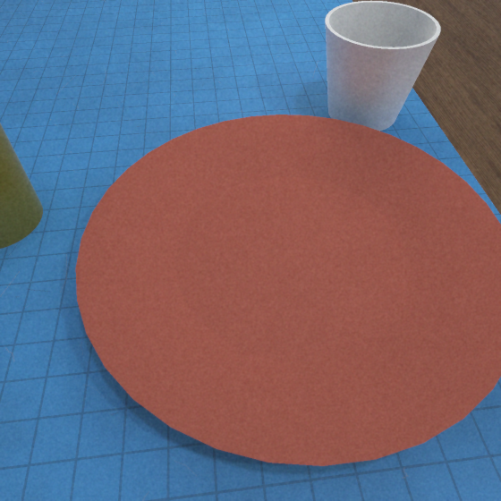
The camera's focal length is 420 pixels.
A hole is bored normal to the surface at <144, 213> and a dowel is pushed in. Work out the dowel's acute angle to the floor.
69°
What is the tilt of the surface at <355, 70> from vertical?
10°
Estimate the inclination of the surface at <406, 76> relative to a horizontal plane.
80°
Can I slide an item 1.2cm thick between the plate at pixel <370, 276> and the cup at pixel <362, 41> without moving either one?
yes
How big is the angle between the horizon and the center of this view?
50°
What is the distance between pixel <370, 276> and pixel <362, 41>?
22.9cm
